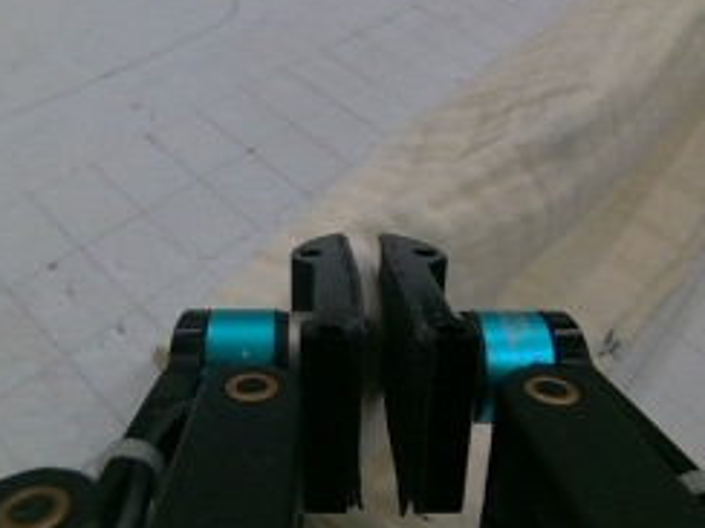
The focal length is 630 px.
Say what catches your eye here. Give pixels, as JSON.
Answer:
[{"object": "cloth", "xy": [556, 131]}]

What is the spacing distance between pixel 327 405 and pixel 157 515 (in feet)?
0.108

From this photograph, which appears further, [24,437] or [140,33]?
[140,33]

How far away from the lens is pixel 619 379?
0.161m

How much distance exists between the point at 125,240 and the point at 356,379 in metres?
0.099

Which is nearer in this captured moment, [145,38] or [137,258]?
[137,258]

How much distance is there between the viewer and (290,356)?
0.269ft

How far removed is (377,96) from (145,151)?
82mm

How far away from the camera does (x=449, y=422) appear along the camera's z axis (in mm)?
80

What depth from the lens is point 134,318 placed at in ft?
0.473

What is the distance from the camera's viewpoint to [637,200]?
0.659ft

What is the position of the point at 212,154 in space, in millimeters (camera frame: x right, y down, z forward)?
(-42, -33, 184)

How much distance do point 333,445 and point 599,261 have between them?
126mm

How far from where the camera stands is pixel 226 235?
0.166m

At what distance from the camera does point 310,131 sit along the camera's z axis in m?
0.199

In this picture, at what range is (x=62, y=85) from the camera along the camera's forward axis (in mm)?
191

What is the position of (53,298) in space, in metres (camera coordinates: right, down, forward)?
(-0.071, 0.008, 0.143)

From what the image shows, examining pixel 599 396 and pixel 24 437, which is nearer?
pixel 599 396
